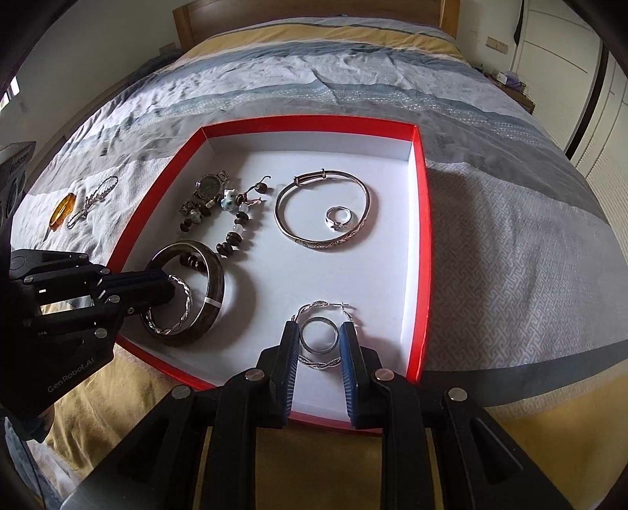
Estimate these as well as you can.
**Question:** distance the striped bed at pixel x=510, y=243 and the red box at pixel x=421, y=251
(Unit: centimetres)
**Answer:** 10.2 centimetres

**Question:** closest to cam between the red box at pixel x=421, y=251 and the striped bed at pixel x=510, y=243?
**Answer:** The red box

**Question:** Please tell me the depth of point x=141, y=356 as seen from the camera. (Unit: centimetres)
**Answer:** 9.9 centimetres

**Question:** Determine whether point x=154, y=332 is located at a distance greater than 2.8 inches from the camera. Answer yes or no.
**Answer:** Yes

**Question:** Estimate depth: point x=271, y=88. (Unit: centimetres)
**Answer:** 34.2 centimetres

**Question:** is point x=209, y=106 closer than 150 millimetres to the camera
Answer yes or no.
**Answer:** No

